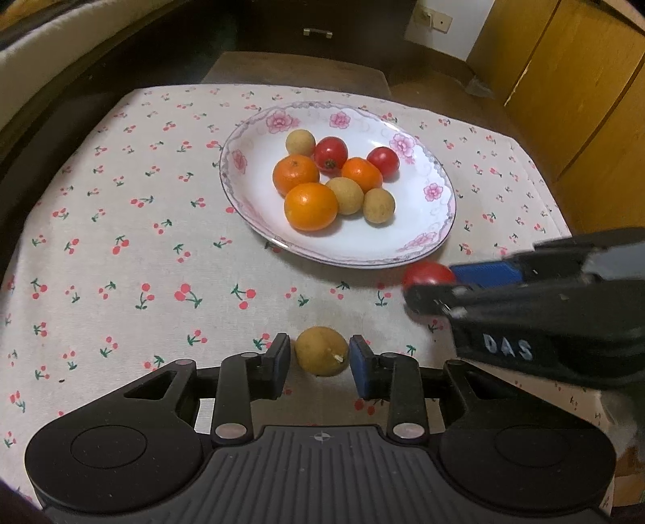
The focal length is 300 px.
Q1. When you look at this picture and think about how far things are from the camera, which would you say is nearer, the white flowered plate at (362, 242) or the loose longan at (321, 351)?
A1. loose longan

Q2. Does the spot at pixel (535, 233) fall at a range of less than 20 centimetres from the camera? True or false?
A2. false

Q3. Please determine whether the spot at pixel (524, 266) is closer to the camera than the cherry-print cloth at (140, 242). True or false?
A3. true

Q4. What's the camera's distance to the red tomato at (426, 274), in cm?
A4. 17.9

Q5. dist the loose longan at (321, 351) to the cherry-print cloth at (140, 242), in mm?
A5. 149

